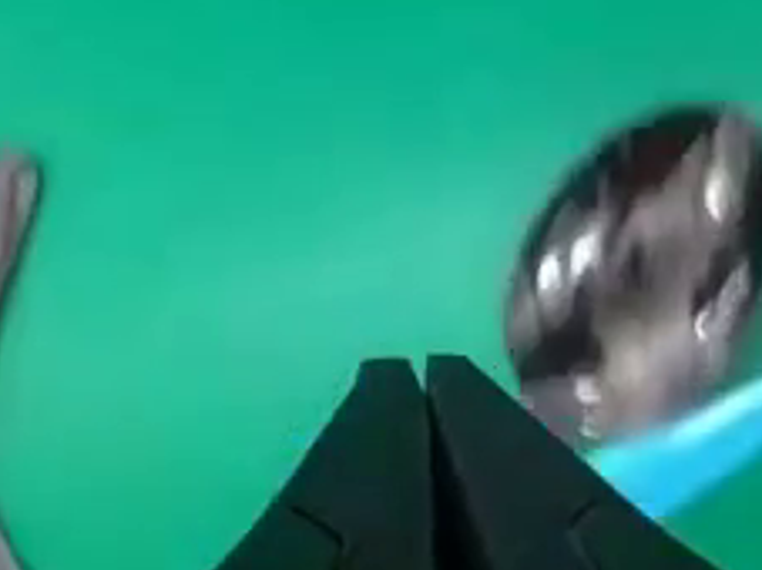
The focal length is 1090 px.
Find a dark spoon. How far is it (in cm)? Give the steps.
Location: (649, 253)
Opposite edges: (536, 223), (747, 318)
Span in pixels = sqrt((747 - 536)**2 + (318 - 223)**2) = 231 px
Real span ~ 4.2 cm
Distance from the camera = focal length * real span / span in pixels = 1090 * 4.2 / 231 = 19.8 cm
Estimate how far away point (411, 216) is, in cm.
23.8
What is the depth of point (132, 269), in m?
0.263
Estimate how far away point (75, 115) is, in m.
0.276
